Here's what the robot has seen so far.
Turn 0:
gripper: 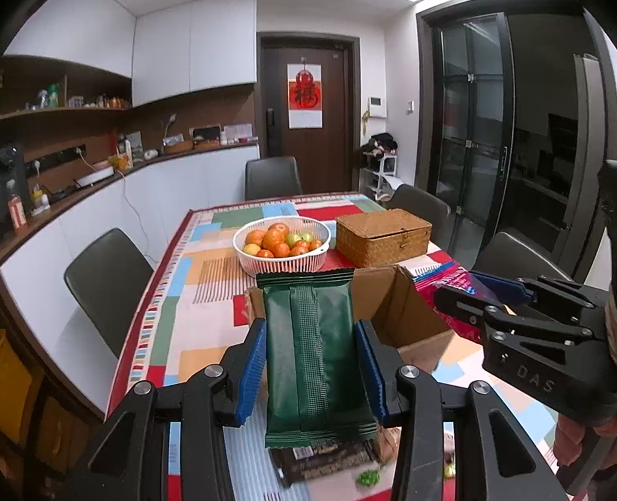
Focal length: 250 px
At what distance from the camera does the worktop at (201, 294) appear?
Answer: 54 cm.
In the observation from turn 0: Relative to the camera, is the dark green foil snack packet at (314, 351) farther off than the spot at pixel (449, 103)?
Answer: No.
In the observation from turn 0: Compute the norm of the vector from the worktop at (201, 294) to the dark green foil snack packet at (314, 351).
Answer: 50 cm.
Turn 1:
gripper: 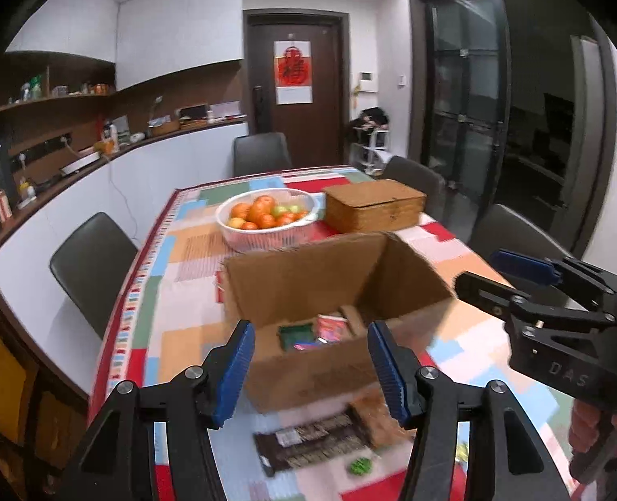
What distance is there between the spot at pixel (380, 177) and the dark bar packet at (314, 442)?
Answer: 102 cm.
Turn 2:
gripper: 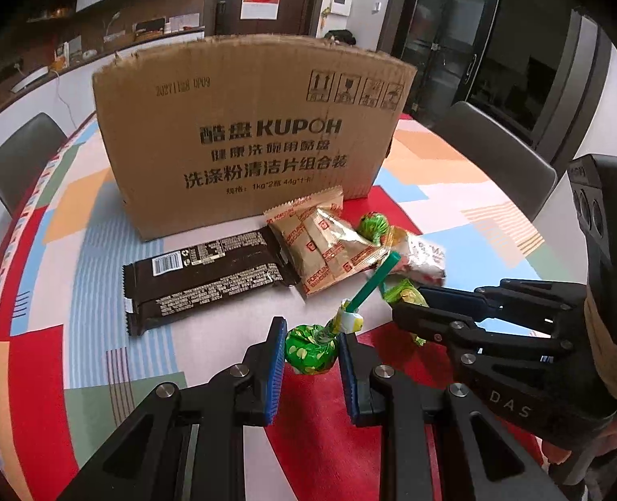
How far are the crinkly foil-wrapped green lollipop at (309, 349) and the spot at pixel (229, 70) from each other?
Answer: 15 cm.
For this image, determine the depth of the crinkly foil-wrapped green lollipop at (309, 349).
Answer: 10 cm.
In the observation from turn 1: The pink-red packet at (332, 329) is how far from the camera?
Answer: 36 cm.
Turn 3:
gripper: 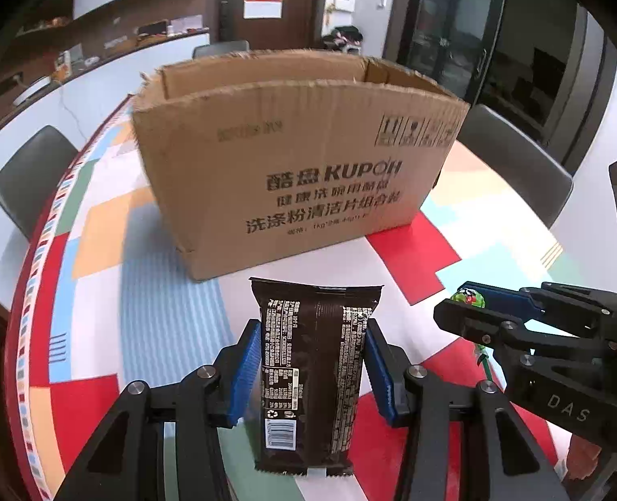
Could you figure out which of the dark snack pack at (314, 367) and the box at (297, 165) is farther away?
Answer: The box.
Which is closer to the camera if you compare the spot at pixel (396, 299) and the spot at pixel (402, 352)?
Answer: The spot at pixel (402, 352).
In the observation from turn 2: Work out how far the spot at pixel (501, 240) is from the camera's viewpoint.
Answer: 26 cm.
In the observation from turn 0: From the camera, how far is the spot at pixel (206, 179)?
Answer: 177 cm.
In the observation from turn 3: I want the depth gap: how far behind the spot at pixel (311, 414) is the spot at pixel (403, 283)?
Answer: 11 cm.
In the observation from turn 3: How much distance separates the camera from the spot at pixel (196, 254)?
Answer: 16 cm.
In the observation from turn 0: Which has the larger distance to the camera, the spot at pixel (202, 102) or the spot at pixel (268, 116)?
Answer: The spot at pixel (268, 116).
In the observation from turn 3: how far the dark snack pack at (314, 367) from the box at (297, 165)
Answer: 11 cm.
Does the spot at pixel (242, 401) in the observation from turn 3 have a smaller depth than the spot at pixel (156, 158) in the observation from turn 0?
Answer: Yes.
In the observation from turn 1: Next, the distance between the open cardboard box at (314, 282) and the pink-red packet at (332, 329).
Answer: 8 cm.
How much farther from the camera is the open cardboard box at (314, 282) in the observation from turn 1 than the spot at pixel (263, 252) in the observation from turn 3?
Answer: 15 cm.
